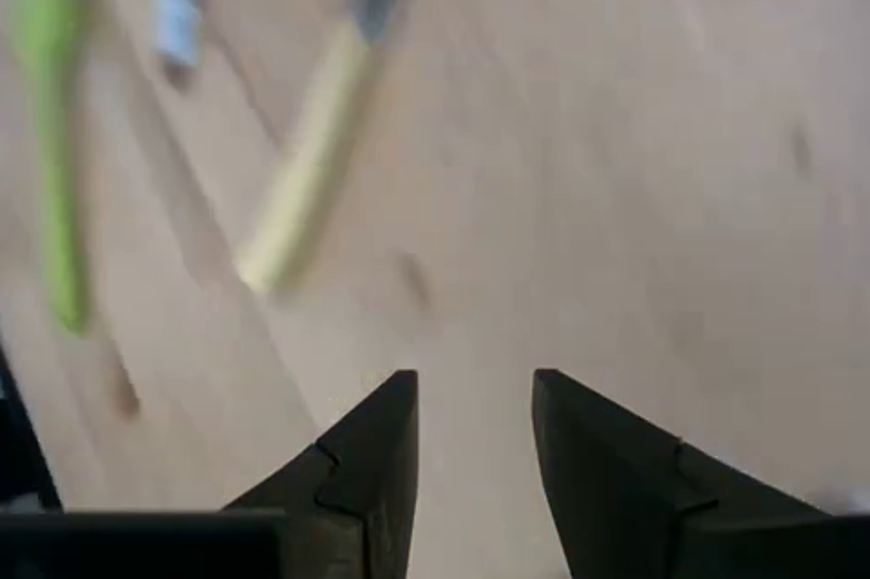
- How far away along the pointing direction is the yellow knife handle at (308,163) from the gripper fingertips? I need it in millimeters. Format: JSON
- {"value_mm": 152}
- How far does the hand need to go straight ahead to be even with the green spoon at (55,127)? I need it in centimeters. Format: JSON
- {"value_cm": 22.9}
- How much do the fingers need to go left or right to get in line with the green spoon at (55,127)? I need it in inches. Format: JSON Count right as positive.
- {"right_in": -8.1}
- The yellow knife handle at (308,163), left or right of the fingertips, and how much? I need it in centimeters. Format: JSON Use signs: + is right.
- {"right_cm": -5.6}
